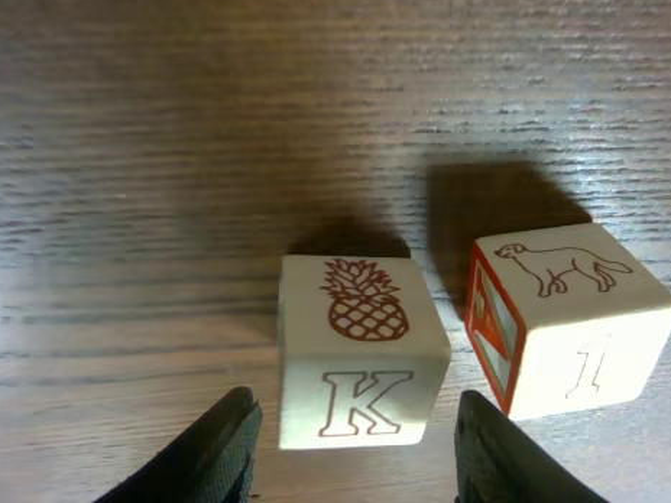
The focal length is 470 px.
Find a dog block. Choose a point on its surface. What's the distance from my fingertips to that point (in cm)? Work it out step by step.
Where the fingertips would meet: pixel (351, 413), depth ~ 9.5 cm
Dog block: pixel (574, 323), depth ~ 8.6 cm
Forward = object depth - fingertip depth = 8.6 - 9.5 = -0.9 cm
Right of the fingertips ~ 4.1 cm
Down from the fingertips ~ -2.0 cm
Distance = sqrt(forward**2 + right**2 + down**2) = sqrt((-0.9)**2 + 4.1**2 + (-2.0)**2) = 4.6 cm
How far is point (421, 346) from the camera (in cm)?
8.3
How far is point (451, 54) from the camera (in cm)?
8.4
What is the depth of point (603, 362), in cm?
9.2
